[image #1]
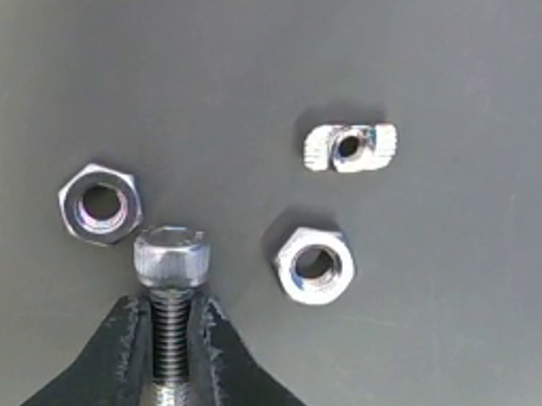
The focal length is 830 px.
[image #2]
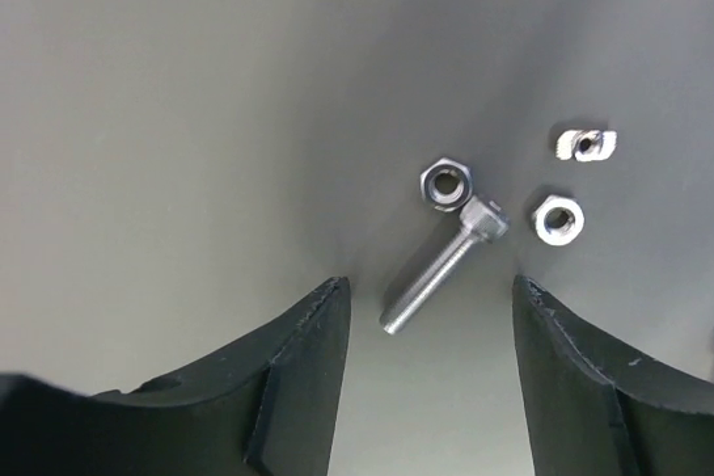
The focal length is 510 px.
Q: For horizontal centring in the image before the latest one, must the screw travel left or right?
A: Right.
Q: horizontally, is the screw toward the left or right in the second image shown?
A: Right.
